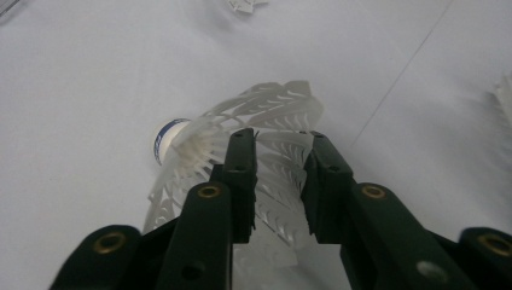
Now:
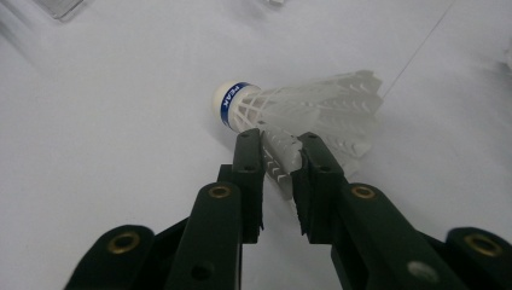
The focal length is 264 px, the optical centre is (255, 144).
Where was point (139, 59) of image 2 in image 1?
[88, 75]
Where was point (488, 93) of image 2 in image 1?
[475, 128]
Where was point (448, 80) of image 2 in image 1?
[433, 111]
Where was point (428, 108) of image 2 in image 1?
[410, 143]
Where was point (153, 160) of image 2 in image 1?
[102, 199]
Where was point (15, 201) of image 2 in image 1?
out of view
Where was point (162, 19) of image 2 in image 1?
[115, 27]
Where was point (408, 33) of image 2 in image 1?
[391, 53]
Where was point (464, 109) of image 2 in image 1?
[449, 146]
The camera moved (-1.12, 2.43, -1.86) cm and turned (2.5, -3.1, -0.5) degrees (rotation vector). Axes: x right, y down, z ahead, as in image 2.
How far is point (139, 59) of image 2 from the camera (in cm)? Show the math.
Match in image 1: (88, 75)
Lens distortion: small
With the camera's turn undone = (88, 75) rotated by (-2.5, 3.1, 0.5) degrees = (109, 88)
Parallax in x = 109 - 139 = -30 px
Pixels from centre = 109 - 255 = -146 px
Depth = (focal length * move right - pixels from centre * move ahead) / parallax = (264 * (-1.12) - (-146) * (-1.86)) / (-30) = (-295.68 - 271.56) / (-30) = -567.24 / (-30) = 18.9 cm
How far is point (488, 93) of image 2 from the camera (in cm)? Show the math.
Match in image 1: (475, 128)
Lens distortion: small
With the camera's turn undone = (475, 128) rotated by (-2.5, 3.1, 0.5) degrees = (500, 141)
Parallax in y = 141 - 93 = 48 px
Pixels from centre = 141 - 144 = -3 px
Depth = (focal length * move down - pixels from centre * move ahead) / parallax = (264 * 2.43 - (-3) * (-1.86)) / 48 = (641.52 - 5.58) / 48 = 635.94 / 48 = 13.2 cm
